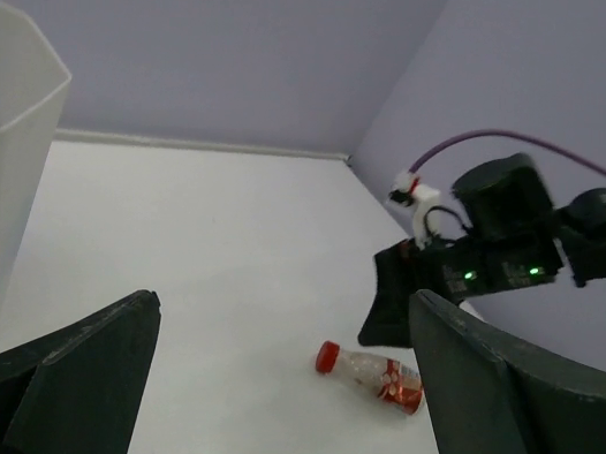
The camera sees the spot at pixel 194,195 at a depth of 74.9 cm.
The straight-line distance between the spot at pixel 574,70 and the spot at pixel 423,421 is 64.6 cm.
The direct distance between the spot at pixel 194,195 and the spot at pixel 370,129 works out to 56.1 cm.
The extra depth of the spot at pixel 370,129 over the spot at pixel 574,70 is 35.4 cm.
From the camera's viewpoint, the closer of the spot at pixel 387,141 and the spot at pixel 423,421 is the spot at pixel 423,421.
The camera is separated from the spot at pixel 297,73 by 90.7 cm.
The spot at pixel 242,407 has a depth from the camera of 49.8 cm.
